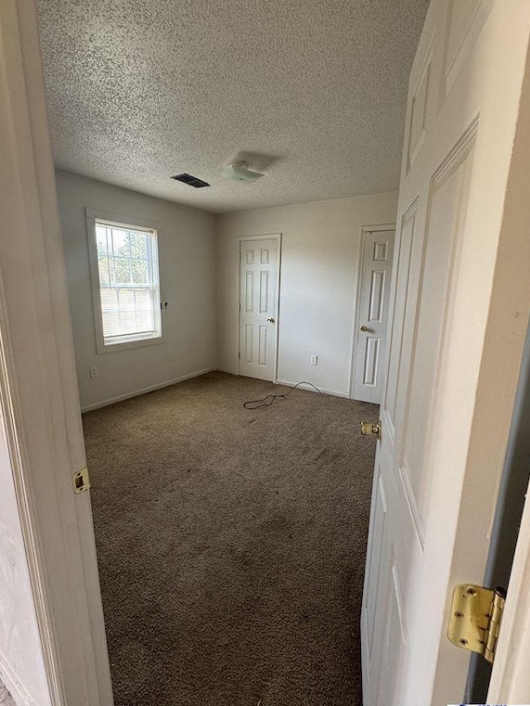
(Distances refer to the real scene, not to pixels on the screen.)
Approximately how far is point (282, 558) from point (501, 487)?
156 centimetres

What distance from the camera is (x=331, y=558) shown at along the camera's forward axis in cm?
171

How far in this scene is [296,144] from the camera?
88.7 inches

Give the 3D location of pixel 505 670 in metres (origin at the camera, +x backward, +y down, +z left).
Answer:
(-0.36, 0.35, -0.26)

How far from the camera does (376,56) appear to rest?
1396 mm

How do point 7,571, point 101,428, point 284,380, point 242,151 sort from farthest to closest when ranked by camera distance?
point 284,380 > point 101,428 > point 242,151 > point 7,571

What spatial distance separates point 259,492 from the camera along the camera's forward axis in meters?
2.21

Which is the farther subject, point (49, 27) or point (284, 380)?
point (284, 380)

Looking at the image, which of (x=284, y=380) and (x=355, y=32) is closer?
(x=355, y=32)

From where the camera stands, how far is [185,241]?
4.18m

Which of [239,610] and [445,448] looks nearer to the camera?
[445,448]

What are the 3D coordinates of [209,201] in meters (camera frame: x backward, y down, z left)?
(-3.87, -1.92, 0.72)

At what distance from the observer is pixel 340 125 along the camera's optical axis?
1.99 meters

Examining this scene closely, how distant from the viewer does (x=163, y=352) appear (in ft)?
13.6

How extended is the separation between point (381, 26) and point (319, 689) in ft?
8.34

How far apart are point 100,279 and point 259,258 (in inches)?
81.1

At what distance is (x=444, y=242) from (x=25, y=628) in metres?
1.46

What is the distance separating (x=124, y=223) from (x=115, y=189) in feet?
1.13

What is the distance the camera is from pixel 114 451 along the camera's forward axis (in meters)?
2.65

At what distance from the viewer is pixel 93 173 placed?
9.47 feet

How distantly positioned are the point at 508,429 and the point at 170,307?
4140mm

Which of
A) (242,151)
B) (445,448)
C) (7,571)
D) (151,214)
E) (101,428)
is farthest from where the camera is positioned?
(151,214)

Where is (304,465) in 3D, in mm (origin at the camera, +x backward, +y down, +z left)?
(-2553, 893, -309)
